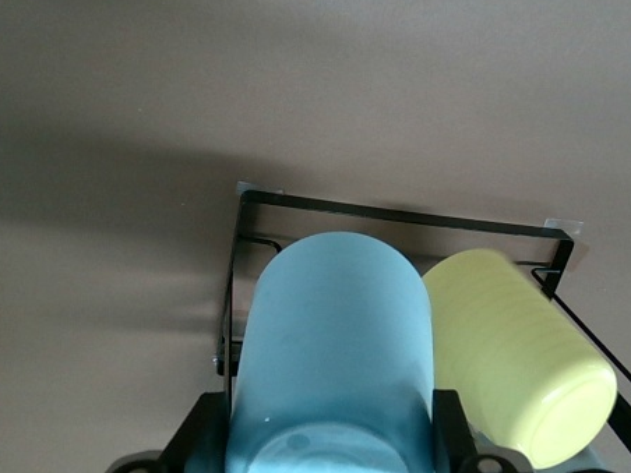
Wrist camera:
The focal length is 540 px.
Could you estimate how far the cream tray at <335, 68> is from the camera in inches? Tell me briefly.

This photo doesn't show any cream tray.

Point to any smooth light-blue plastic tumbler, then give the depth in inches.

<334, 392>, 5.4 inches

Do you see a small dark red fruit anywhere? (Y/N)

N

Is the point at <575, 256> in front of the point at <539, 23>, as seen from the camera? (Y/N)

N

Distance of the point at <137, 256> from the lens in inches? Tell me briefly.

It's 13.2 inches away.

